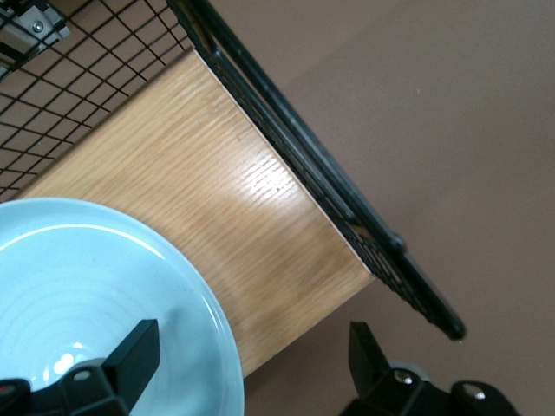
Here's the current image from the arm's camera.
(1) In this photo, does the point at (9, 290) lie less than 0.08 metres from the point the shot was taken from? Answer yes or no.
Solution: no
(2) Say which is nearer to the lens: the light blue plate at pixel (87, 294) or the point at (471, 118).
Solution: That's the light blue plate at pixel (87, 294).
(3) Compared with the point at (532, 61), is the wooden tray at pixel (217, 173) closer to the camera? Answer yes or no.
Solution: yes
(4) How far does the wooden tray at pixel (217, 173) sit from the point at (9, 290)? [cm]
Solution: 12.4 centimetres
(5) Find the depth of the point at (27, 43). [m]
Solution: It's 0.331 metres away.
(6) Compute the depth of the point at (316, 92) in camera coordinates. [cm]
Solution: Somewhere near 32.7 centimetres.
